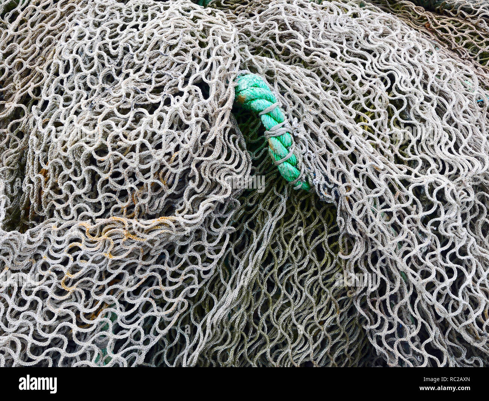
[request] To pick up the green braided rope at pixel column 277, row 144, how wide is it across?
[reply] 28 mm.
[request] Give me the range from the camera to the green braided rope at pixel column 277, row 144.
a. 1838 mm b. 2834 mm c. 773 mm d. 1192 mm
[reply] c
